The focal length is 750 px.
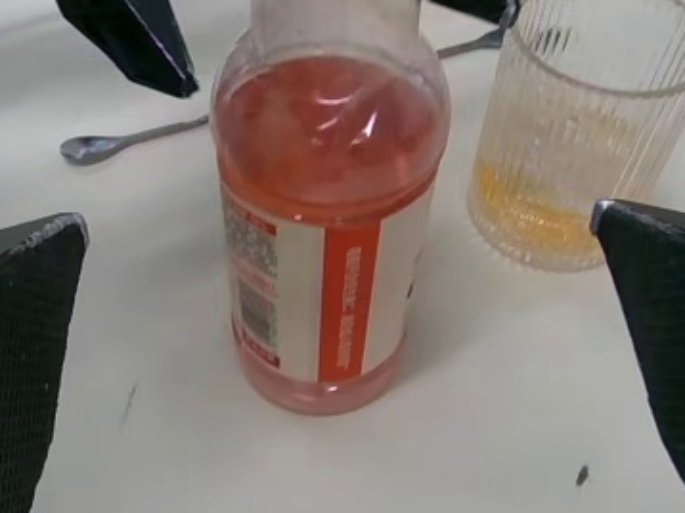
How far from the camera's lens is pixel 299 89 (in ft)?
0.544

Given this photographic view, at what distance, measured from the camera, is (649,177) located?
274 millimetres

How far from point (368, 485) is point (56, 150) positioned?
201 millimetres

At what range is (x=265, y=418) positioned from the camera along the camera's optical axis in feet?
0.871

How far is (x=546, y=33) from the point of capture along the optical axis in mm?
285

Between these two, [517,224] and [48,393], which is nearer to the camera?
[48,393]

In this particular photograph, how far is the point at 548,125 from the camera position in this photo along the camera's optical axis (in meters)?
0.259

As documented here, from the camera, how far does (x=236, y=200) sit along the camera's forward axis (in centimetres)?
18.9

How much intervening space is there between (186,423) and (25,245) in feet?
0.627

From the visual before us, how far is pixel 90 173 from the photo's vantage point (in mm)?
326

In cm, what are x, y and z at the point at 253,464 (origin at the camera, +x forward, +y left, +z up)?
(25.6, 3.0, -6.8)

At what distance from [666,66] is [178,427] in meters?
0.215

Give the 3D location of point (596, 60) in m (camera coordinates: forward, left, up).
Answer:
(0.295, -0.098, 0.076)

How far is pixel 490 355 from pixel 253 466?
0.096 m

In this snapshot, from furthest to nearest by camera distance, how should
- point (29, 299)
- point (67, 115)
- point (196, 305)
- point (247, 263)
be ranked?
point (67, 115)
point (196, 305)
point (247, 263)
point (29, 299)

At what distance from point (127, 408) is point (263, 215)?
114mm

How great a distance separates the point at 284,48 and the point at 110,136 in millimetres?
201

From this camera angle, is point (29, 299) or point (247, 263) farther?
point (247, 263)

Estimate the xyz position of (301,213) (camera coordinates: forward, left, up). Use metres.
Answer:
(0.181, 0.010, 0.011)

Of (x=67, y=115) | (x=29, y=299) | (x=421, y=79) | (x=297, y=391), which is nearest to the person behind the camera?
(x=29, y=299)

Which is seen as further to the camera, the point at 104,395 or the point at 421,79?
the point at 104,395

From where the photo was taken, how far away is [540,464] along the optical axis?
26.3 cm

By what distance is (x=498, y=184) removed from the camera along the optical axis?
0.974 feet
